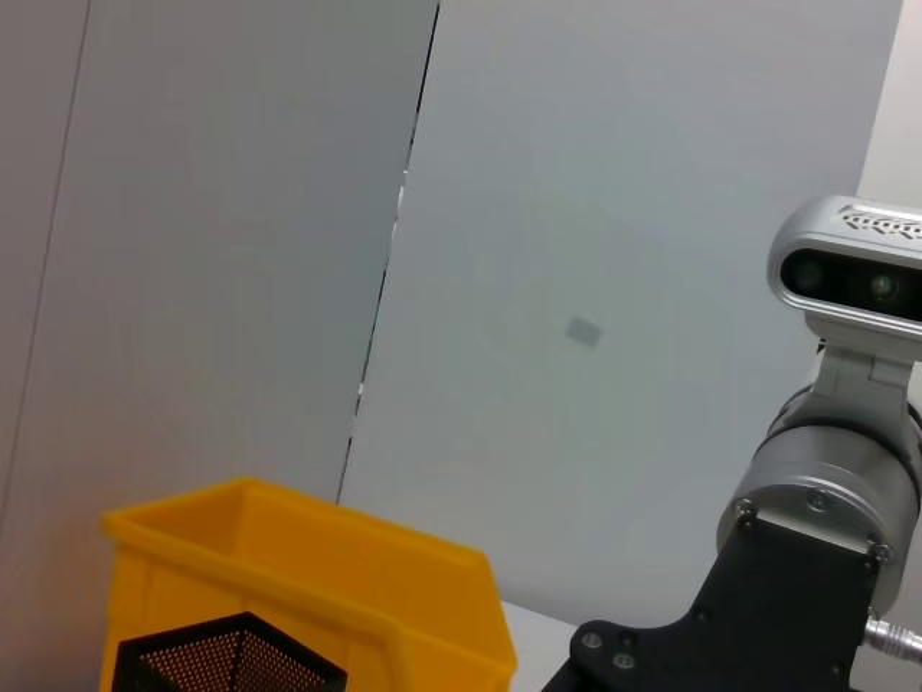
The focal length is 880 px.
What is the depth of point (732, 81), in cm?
76.5
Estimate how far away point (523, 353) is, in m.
0.812
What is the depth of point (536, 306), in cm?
80.7
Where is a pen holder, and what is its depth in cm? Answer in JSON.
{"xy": [231, 658], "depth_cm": 42.2}
